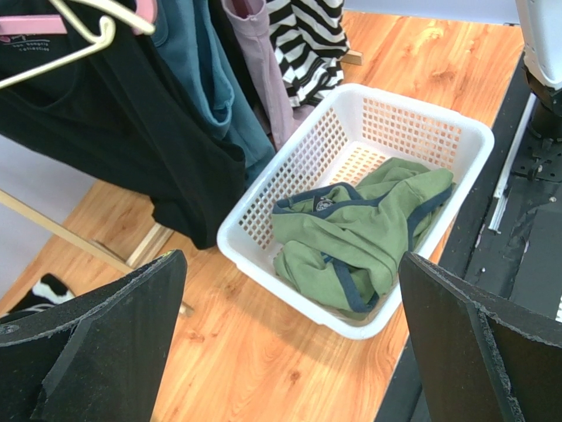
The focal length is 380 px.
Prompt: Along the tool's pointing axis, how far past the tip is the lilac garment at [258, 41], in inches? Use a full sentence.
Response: The approach-axis offset between the TCP and the lilac garment at [258, 41] is 15.4in.

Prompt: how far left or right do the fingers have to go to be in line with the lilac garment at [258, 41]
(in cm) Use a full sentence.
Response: The left/right gap between the gripper fingers and the lilac garment at [258, 41] measures 4.8cm left.

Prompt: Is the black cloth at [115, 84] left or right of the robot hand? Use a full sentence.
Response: To reach the black cloth at [115, 84], the hand has to go left.

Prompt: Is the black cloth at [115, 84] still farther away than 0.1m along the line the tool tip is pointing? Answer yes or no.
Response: yes

